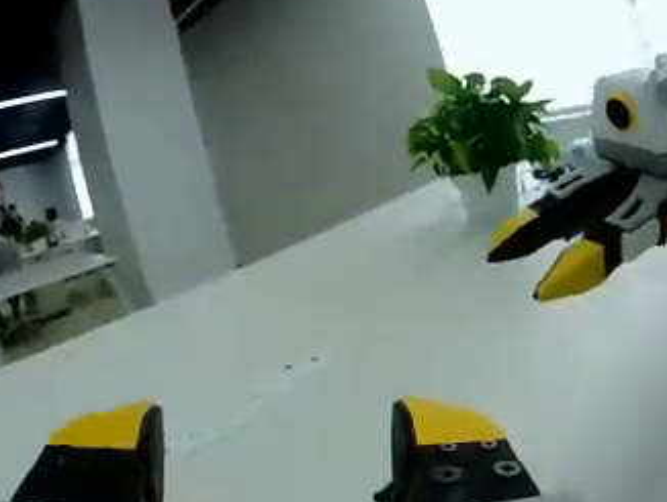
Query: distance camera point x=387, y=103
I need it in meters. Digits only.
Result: 2.405
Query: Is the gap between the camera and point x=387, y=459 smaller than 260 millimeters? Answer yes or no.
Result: No
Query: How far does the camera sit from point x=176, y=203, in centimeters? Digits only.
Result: 256.2
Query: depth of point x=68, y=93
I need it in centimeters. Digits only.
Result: 243.7
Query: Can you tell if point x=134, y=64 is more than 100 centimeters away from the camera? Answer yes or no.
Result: Yes
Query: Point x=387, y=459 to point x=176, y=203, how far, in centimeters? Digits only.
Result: 249.1
